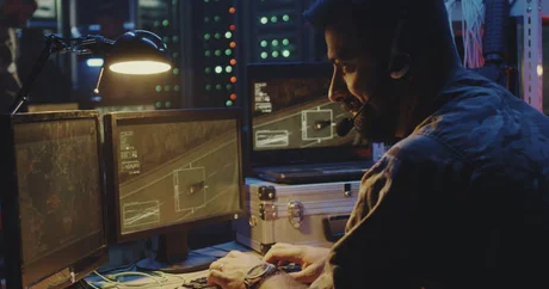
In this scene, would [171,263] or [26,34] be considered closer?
[171,263]

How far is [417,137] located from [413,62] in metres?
0.19

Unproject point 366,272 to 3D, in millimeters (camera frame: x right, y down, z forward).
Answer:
(152, 211, 1182)

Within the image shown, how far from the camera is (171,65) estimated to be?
200cm

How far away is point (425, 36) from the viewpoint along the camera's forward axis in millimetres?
1327

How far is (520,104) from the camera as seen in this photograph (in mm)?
1318

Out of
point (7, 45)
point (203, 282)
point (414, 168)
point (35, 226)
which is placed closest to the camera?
point (414, 168)

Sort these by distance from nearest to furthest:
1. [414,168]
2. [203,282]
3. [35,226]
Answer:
[414,168], [35,226], [203,282]

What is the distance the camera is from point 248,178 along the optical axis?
2.58 meters

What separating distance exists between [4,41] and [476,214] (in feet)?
15.0

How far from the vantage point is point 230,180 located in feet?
7.45

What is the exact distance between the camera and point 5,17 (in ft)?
16.6

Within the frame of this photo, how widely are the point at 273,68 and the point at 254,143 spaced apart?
286 mm

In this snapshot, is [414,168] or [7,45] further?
[7,45]

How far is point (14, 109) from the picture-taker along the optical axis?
171 cm

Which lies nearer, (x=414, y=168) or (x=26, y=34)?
(x=414, y=168)

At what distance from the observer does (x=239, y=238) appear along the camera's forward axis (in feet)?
8.20

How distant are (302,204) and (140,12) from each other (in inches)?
134

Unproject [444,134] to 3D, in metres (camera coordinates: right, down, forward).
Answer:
(0.28, -0.02, 1.19)

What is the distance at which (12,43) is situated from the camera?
517cm

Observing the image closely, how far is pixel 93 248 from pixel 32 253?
0.32 meters

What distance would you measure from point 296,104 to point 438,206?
153cm

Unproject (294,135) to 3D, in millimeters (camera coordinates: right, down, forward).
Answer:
(73, -33, 2669)
